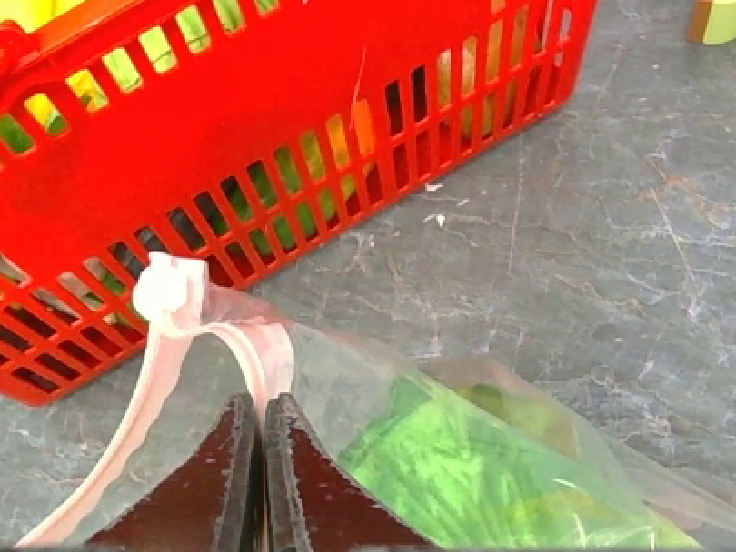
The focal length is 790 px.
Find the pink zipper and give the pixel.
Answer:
[166,336]

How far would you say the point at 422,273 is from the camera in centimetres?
45.9

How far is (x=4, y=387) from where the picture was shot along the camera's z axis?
1.342 feet

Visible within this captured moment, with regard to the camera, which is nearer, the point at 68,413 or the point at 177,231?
the point at 177,231

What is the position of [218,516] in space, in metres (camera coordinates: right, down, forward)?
(-0.017, 0.027, 0.085)

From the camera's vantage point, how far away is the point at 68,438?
44.1 centimetres

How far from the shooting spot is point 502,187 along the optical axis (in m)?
0.481

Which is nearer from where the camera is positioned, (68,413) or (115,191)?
(115,191)

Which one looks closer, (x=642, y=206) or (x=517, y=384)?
(x=517, y=384)

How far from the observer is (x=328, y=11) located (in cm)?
32.8

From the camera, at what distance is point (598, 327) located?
42.5 centimetres

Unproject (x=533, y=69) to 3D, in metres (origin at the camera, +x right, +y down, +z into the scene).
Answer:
(0.089, -0.113, 0.452)

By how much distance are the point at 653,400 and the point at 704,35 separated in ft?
0.785

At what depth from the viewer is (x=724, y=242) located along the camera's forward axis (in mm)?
439

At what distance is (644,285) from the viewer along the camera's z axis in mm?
433

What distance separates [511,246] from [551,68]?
0.102 meters

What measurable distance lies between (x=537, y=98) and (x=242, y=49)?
0.211 metres

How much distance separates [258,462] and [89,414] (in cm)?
36.6
